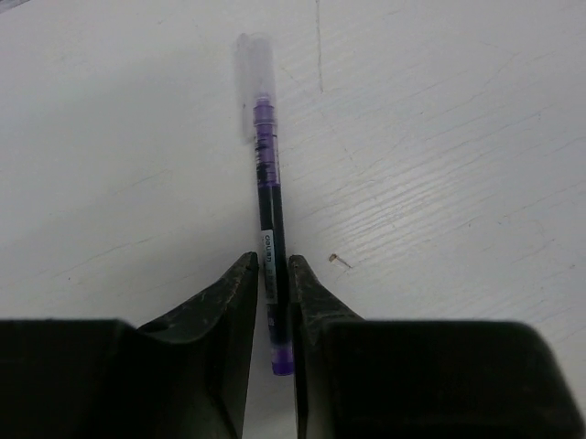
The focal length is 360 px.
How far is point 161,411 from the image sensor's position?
0.155ft

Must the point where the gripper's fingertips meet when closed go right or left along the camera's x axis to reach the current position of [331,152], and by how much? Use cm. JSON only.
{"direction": "right", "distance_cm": 2.5}

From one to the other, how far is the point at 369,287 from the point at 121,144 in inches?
4.81

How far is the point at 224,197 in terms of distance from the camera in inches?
5.99

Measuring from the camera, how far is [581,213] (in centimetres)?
14.8

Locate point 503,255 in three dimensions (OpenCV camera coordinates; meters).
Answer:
(0.090, 0.014, 0.148)

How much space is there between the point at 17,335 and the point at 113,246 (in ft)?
0.419

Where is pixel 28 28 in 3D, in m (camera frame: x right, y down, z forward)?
(-0.115, -0.087, 0.160)

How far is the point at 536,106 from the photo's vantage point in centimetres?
15.1

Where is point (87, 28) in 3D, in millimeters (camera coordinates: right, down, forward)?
(-89, -87, 159)

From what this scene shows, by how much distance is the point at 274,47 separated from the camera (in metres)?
0.156

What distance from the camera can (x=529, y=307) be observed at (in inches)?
5.74

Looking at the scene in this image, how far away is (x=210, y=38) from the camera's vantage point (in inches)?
6.18

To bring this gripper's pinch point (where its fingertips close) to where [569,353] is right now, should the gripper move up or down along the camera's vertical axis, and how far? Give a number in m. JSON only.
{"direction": "down", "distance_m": 0.036}

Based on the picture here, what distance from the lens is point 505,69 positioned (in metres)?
0.153

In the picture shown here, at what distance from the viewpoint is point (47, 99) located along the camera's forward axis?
0.516ft

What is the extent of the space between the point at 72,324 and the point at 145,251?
0.123 meters

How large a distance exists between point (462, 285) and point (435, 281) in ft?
0.038

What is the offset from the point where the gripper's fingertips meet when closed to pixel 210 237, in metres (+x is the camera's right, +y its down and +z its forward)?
(-0.027, -0.011, 0.002)

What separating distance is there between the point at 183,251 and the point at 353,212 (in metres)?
0.073

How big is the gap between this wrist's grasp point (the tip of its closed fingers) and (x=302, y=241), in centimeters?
1.5

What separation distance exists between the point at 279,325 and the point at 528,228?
11.0cm
